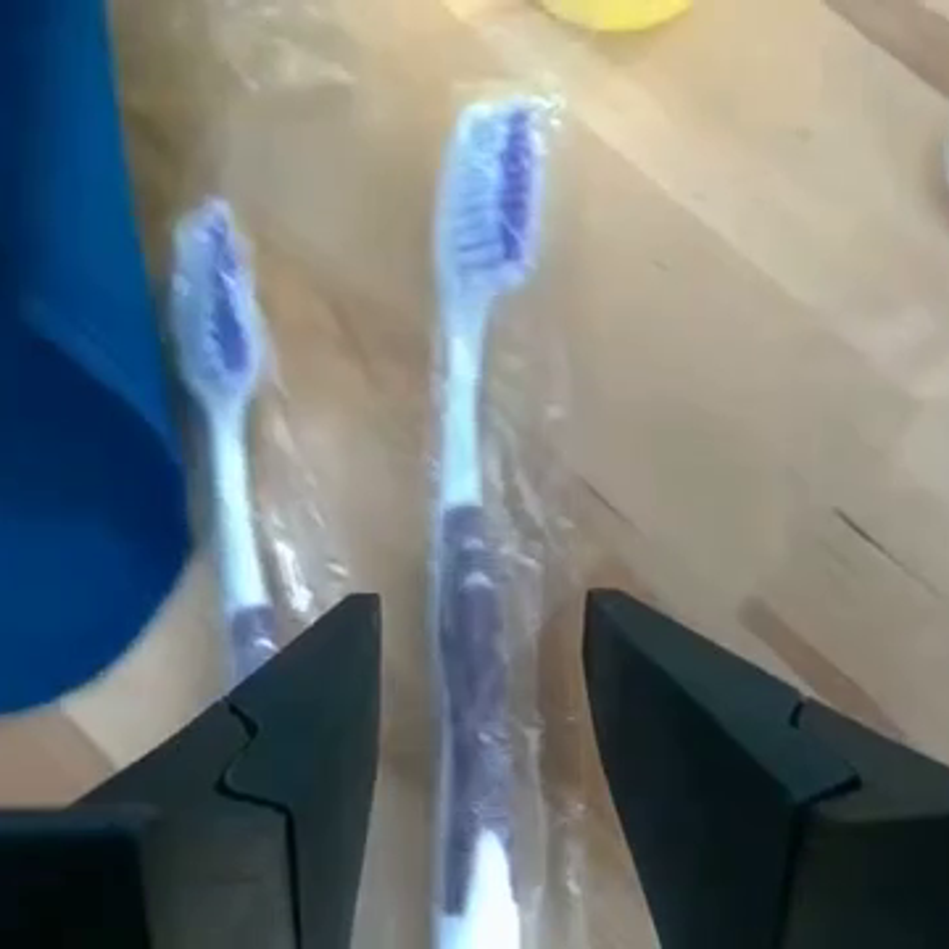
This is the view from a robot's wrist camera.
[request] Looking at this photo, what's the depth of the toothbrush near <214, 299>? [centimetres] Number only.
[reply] 14.2
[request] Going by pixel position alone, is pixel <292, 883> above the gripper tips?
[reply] no
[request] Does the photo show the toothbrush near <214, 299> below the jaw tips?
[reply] no
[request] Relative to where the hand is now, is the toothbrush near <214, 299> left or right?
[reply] left
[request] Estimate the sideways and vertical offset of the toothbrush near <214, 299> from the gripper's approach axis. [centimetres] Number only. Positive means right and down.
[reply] -4.4, -3.3
